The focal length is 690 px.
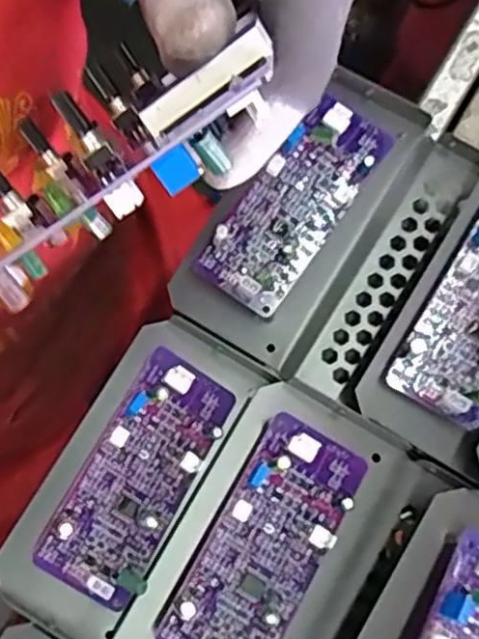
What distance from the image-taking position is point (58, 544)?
0.284 m

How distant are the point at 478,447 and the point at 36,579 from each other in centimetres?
21.0

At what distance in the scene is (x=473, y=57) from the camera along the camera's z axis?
0.453 metres

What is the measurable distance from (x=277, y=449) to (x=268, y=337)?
68 mm

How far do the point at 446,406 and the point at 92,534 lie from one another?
0.168m

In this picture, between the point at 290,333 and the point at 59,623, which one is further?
the point at 290,333

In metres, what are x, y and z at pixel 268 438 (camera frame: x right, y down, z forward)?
(0.012, 0.054, 0.309)

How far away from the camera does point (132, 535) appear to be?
0.299 m

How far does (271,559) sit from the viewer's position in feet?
0.963

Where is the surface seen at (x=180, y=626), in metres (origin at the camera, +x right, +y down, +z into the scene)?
(-0.025, 0.128, 0.277)

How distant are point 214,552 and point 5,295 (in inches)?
6.02

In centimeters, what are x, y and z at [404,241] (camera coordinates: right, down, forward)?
(8.4, -3.9, 37.7)

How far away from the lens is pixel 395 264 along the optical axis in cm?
37.5

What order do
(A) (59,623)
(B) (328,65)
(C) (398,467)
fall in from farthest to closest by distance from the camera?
(C) (398,467) > (A) (59,623) > (B) (328,65)

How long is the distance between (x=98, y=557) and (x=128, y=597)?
0.022 meters

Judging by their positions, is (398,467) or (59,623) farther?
(398,467)

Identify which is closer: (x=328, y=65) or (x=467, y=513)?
(x=328, y=65)

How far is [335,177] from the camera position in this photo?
36.2 centimetres

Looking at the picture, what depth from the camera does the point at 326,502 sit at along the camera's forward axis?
0.306 m

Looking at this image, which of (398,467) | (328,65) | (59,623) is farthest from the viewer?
(398,467)

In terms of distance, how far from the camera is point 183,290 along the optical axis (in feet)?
1.167

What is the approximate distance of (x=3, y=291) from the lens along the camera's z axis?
0.196m
